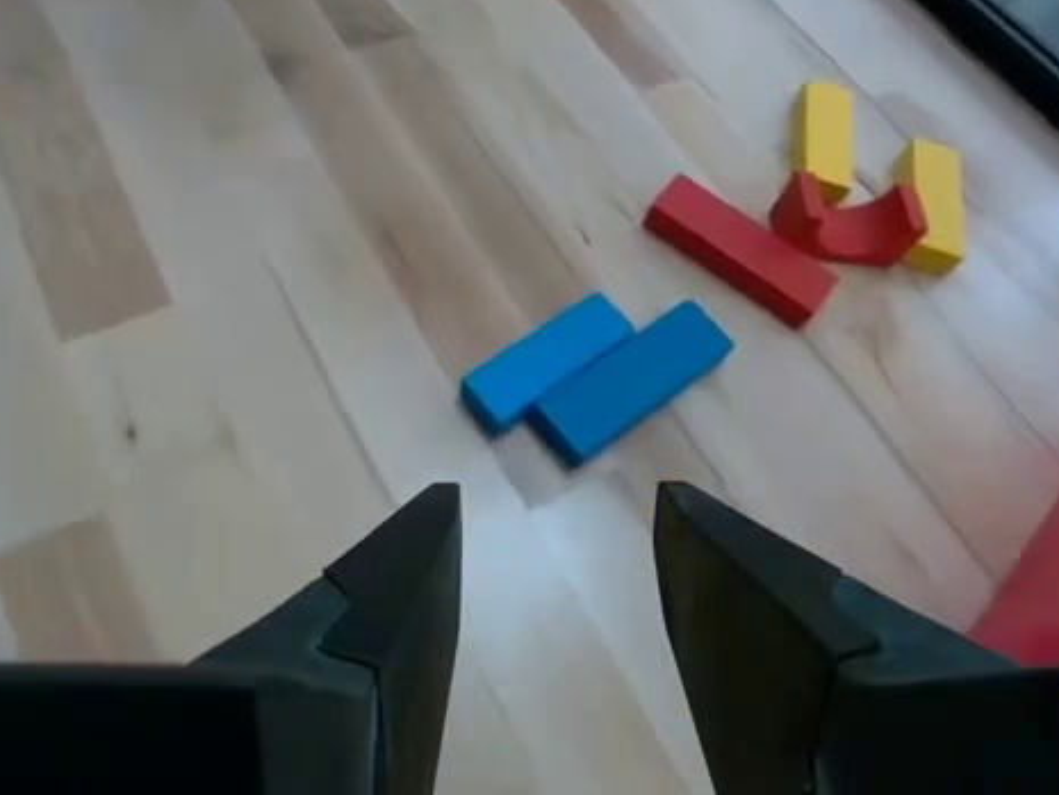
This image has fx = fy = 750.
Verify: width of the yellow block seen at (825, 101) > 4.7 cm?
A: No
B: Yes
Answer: A
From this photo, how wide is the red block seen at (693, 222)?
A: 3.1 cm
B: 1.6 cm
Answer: A
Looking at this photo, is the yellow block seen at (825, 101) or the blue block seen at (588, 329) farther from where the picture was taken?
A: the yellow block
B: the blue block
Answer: A
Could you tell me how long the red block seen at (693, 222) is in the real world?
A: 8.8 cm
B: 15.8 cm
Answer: A
